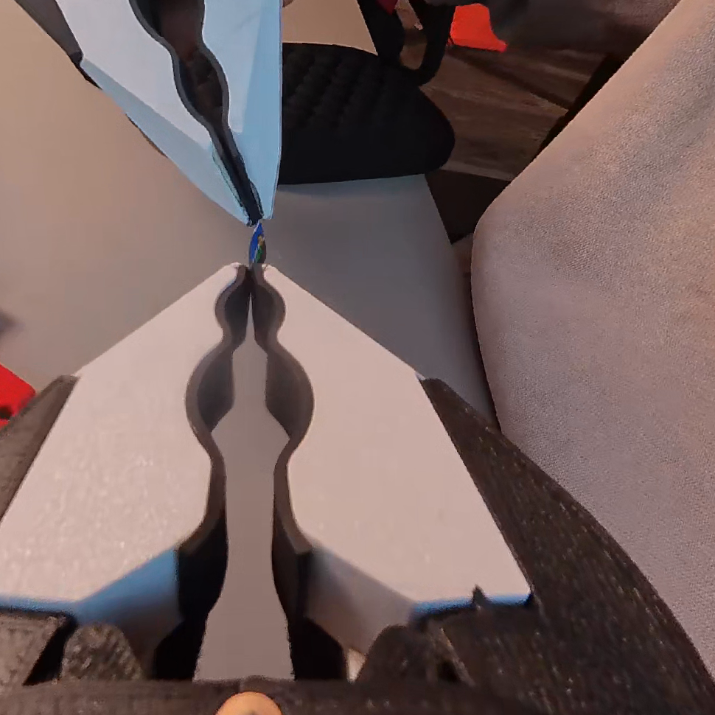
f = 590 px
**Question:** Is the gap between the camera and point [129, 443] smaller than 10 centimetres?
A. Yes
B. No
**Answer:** A. Yes

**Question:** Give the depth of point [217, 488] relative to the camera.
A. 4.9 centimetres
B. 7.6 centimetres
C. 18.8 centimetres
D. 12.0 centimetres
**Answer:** B. 7.6 centimetres

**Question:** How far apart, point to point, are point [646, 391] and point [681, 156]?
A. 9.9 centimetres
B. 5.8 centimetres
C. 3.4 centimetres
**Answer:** A. 9.9 centimetres

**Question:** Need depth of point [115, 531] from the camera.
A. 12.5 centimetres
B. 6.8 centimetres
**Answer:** B. 6.8 centimetres

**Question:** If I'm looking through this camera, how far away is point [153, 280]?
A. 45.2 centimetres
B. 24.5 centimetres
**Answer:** B. 24.5 centimetres

